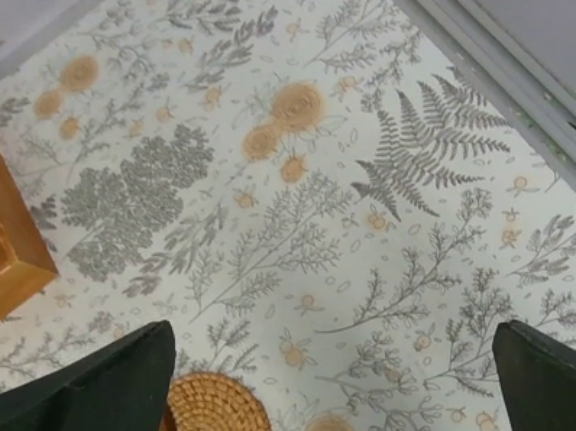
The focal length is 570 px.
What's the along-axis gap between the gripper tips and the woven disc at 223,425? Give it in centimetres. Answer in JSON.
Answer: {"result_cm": 9.0}
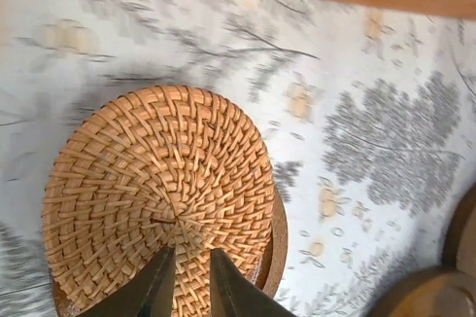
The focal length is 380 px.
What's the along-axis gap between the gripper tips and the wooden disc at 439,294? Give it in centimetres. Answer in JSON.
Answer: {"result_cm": 3.5}
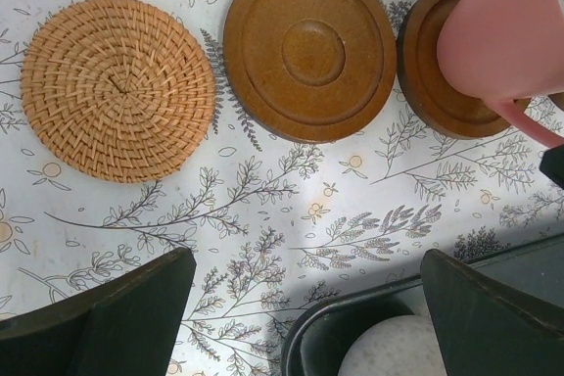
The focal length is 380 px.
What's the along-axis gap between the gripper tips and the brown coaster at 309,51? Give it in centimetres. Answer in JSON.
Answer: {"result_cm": 14.3}
